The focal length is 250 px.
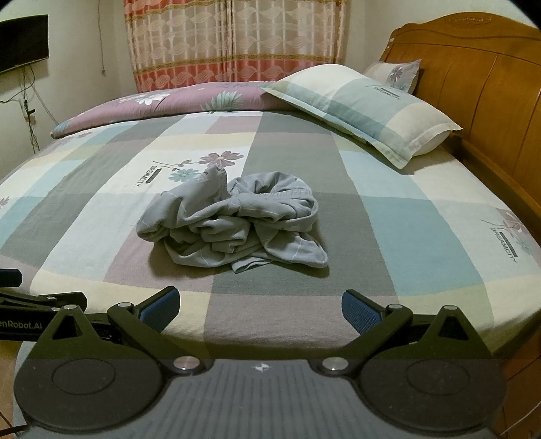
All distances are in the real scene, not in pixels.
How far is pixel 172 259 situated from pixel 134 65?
2.939m

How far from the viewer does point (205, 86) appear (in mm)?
1078

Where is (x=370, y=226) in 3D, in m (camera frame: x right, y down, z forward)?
(0.177, -0.012, 0.395)

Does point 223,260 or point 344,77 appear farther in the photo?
point 344,77

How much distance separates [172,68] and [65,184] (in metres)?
2.324

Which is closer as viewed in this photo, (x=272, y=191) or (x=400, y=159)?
(x=272, y=191)

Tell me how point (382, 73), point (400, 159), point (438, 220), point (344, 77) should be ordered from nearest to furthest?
1. point (438, 220)
2. point (400, 159)
3. point (344, 77)
4. point (382, 73)

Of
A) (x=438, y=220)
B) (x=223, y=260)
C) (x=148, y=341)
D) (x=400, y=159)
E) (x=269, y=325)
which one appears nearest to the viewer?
(x=148, y=341)

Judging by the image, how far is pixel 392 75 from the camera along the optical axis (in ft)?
3.308

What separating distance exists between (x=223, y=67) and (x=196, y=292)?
2.609m

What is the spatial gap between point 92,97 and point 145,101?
64.71 inches

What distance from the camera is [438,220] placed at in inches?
15.84

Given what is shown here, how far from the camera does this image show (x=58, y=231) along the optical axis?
397mm

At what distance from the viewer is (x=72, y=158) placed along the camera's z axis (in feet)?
2.351

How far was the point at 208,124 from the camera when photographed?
2.789 feet

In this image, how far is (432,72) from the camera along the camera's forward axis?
0.787 meters

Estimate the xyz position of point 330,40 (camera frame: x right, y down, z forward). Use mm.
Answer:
(663, -1942, 1910)

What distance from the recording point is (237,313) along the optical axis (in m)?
0.286

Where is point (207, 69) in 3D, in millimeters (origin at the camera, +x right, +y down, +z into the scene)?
(-601, -1715, 2184)

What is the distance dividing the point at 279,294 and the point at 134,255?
0.227 meters

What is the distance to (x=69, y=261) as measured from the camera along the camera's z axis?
0.336 meters

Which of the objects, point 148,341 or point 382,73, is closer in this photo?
point 148,341

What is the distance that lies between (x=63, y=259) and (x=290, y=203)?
398 millimetres
